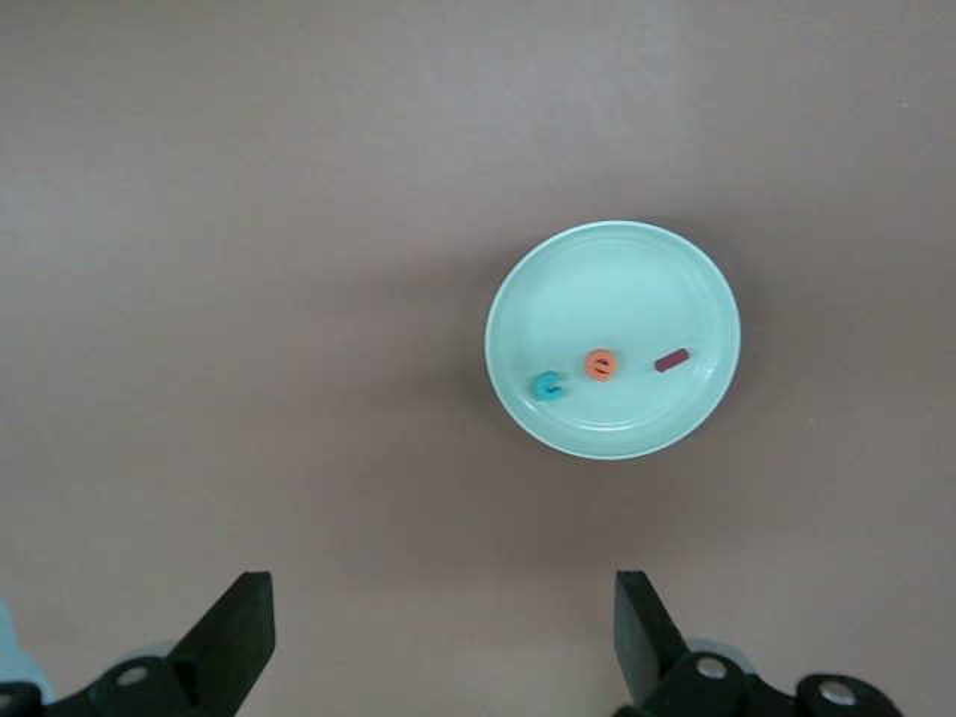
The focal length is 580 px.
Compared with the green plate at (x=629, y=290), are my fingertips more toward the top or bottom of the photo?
bottom

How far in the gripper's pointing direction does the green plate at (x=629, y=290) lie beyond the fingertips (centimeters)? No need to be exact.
31

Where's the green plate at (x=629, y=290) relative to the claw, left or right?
right

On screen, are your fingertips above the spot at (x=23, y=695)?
yes

